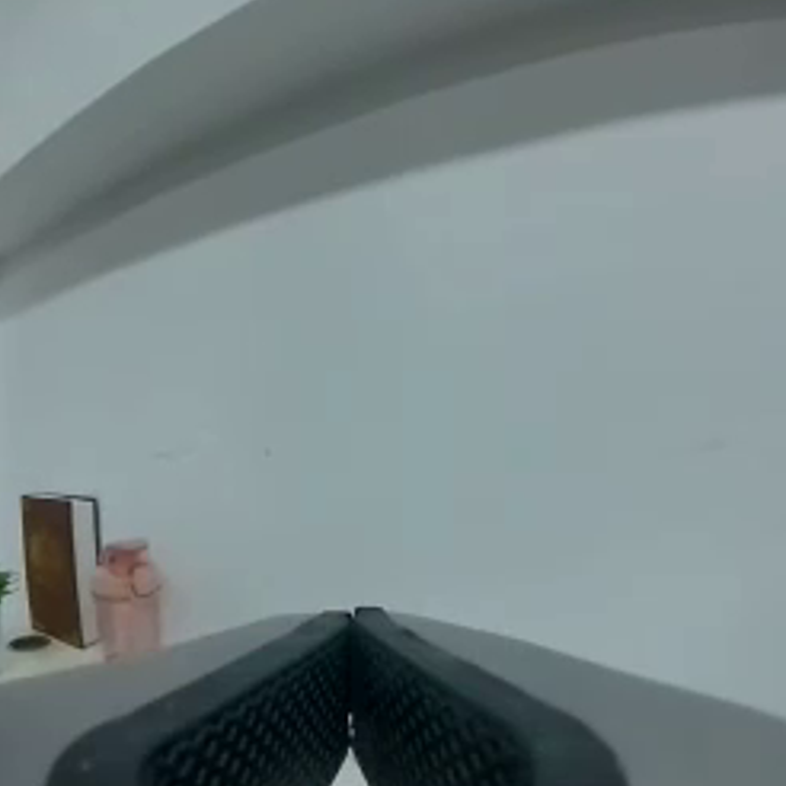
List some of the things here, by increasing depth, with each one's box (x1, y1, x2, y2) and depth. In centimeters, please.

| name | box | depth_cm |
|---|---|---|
| pink vase | [93, 540, 163, 661] | 49.0 |
| brown wooden book | [22, 495, 99, 649] | 62.5 |

